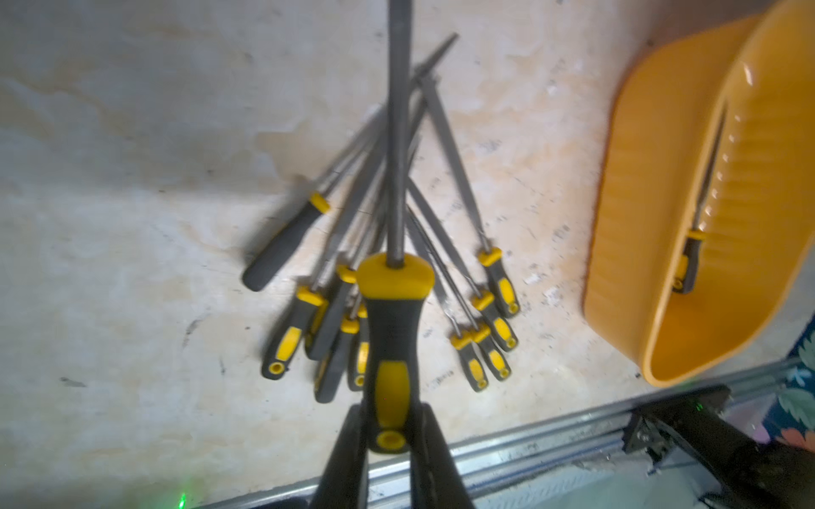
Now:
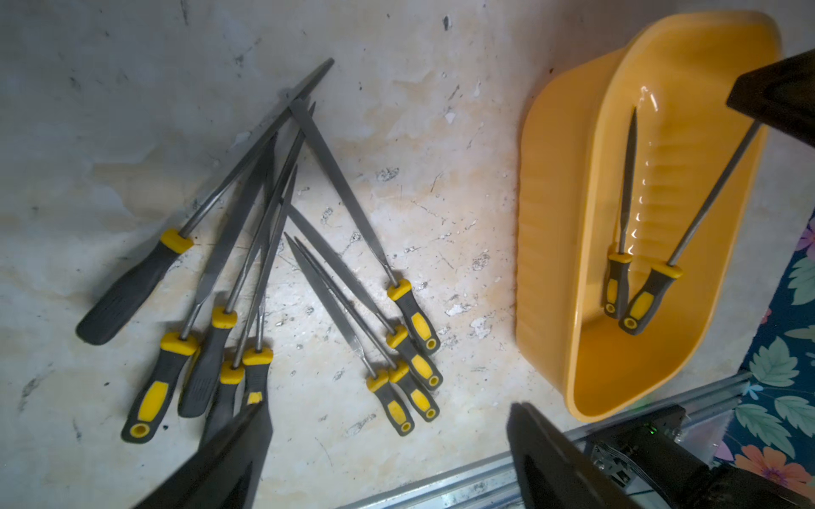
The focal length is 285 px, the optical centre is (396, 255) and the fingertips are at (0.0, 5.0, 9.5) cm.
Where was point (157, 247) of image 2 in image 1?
[304, 209]
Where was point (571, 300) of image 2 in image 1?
[663, 267]
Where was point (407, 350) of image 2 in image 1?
[491, 313]
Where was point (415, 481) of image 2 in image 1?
[478, 435]
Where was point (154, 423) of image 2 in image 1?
[287, 363]
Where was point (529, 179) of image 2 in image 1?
[620, 152]
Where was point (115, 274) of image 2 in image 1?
[268, 231]
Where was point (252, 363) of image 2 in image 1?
[365, 316]
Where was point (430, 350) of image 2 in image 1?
[511, 314]
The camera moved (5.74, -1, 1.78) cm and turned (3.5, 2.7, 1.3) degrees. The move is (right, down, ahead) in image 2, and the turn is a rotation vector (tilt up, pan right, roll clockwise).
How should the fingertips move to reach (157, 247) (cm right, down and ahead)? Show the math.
Same point in image 1: (304, 209)
Lens distortion: small
Without the rotation = (304, 209) rotated by (-3.5, -2.7, -1.3) degrees = (289, 228)
Disparity in x = 289 − 157 = 132 px
Pixels from centre = 289 − 396 = -107 px
Depth = (focal length × move right − pixels from centre × move ahead) / disparity = (285 × 5.74 − (-107) × 1.78) / 132 = (1635.9 − (-190.46)) / 132 = 1826.36 / 132 = 13.8 cm
Right of the camera = (x − centre x) × depth / focal length = (157 − 396) × 13.8 / 285 = -11.6 cm
Down from the camera = (y − centre y) × depth / focal length = (247 − 255) × 13.8 / 285 = -0.4 cm
From the fingertips = (right, down, depth) − fingertips = (-11.6, -0.4, 13.8) − (0.0, 5.0, 9.5) = (-11.6, -5.4, 4.3) cm
Would closing now pinch that exact spot? no
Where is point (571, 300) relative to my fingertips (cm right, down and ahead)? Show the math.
Same point in image 1: (663, 267)
Lens distortion: small
Without the rotation = (663, 267) rotated by (-3.5, -2.7, -1.3) degrees = (640, 278)
Disparity in x = 640 − 571 = 69 px
Pixels from centre = 640 − 396 = 244 px
Depth = (focal length × move right − pixels from centre × move ahead) / disparity = (285 × 5.74 − 244 × 1.78) / 69 = (1635.9 − 434.32) / 69 = 1201.58 / 69 = 17.4 cm
Right of the camera ≈ 10.7 cm
Down from the camera ≈ 2.6 cm
From the fingertips = (right, down, depth) − fingertips = (10.7, 2.6, 17.4) − (0.0, 5.0, 9.5) = (10.7, -2.4, 7.9) cm
Would closing now pinch that exact spot? no
